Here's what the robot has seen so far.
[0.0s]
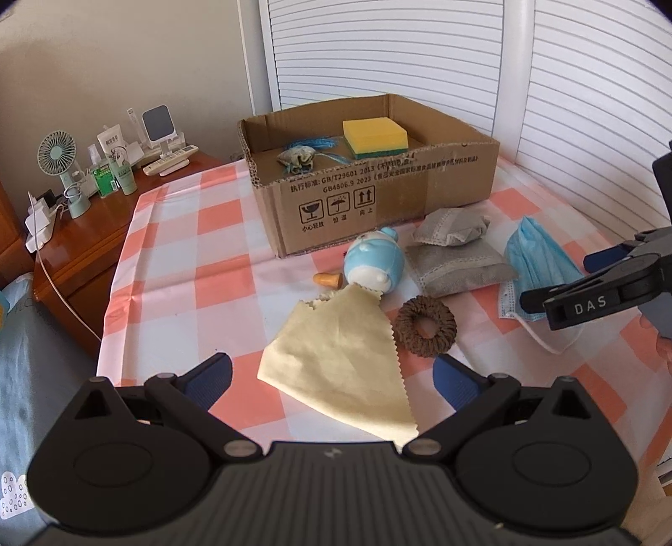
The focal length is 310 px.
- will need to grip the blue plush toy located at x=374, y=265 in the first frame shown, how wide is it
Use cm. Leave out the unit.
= 4.2
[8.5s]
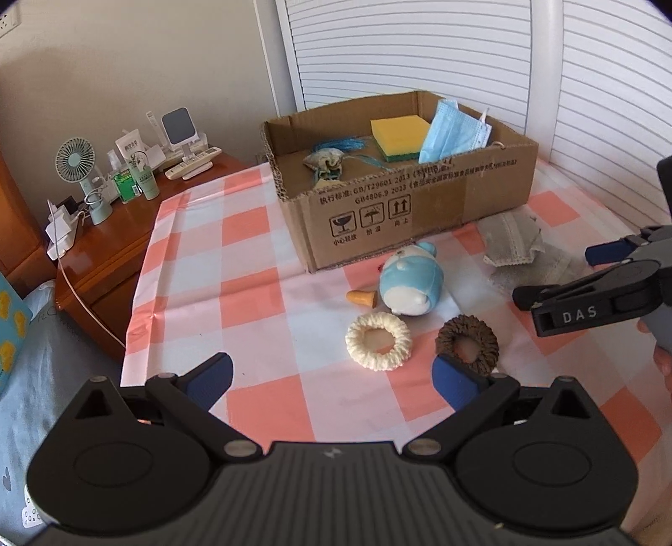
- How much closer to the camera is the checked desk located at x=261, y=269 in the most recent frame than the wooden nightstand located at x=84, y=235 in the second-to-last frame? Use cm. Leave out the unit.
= 17.7
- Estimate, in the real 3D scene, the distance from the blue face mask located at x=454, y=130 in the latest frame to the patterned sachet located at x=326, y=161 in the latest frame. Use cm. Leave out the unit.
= 13.7
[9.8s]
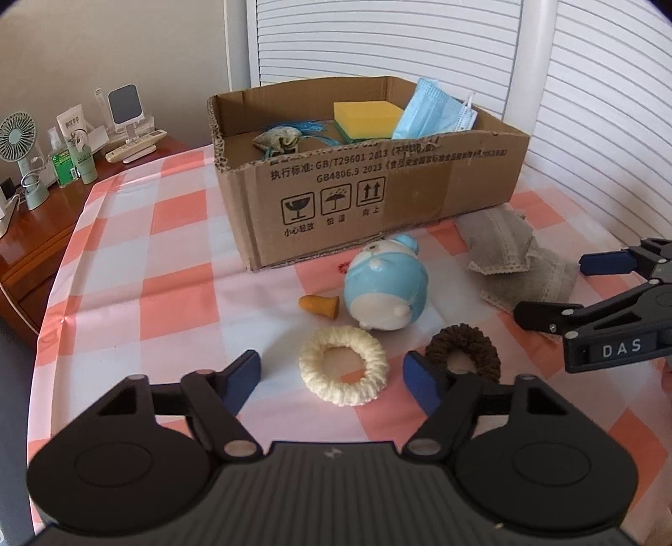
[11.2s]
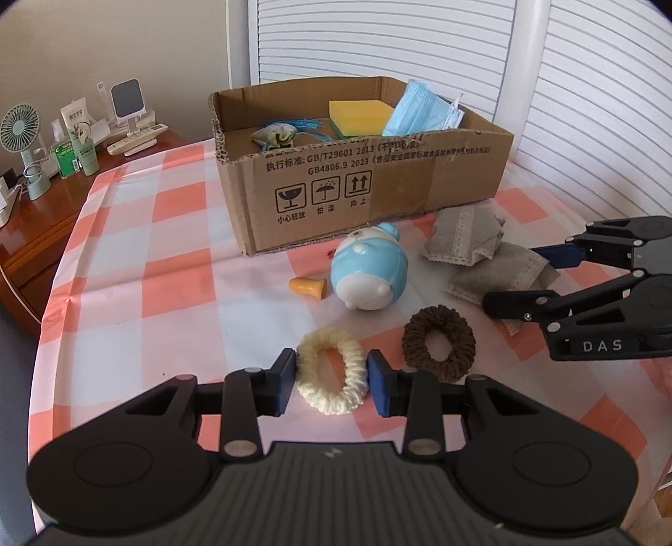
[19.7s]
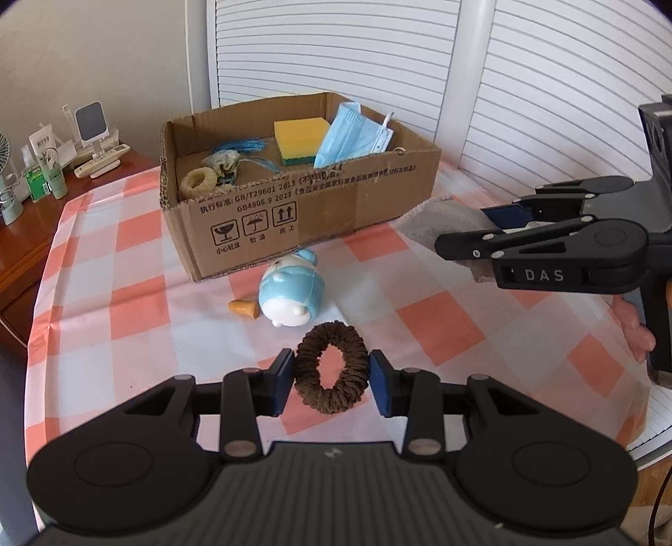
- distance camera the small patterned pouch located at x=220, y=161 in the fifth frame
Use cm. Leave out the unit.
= 30.5
